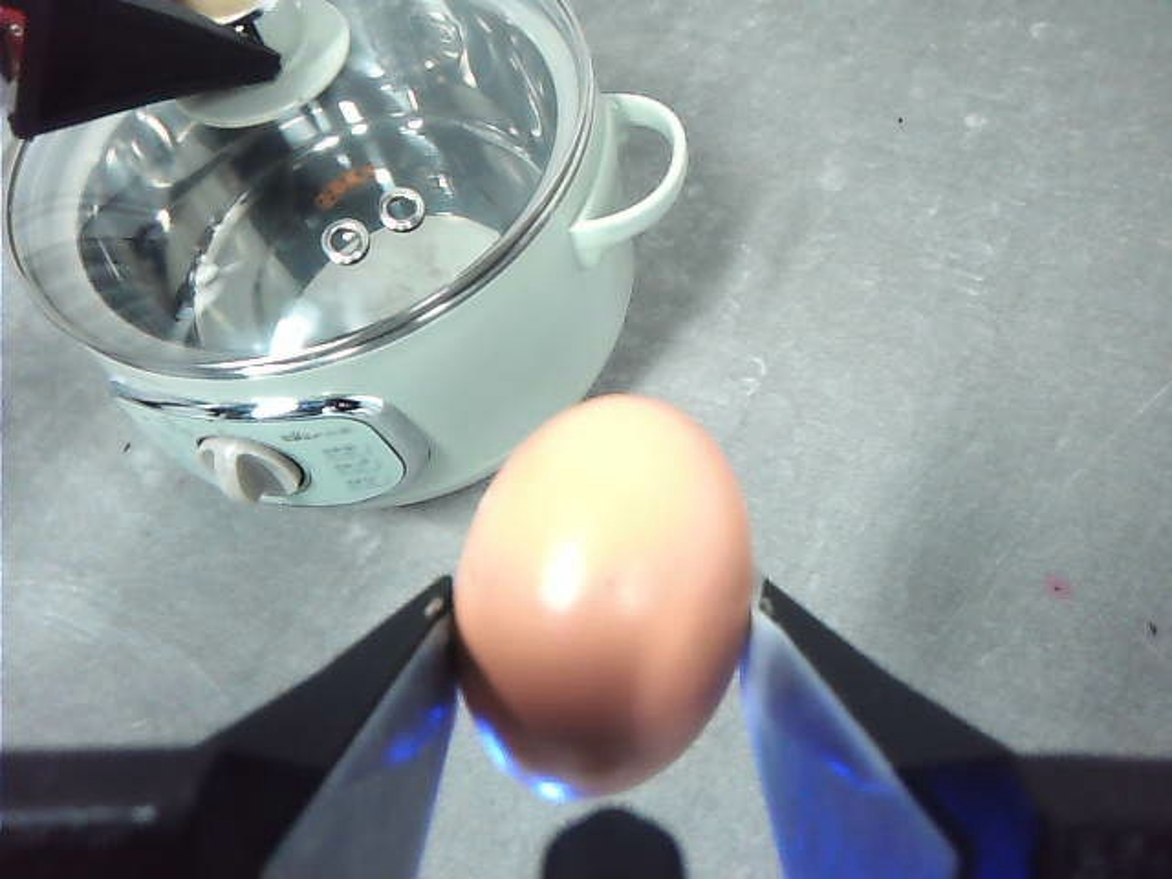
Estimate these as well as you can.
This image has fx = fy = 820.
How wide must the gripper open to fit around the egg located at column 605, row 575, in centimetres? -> Approx. 4.0 cm
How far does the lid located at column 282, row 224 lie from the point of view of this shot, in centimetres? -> Approx. 41.7 cm
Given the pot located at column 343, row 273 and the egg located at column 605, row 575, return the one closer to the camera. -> The egg
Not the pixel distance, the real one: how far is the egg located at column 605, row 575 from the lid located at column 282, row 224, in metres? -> Approx. 0.375 m
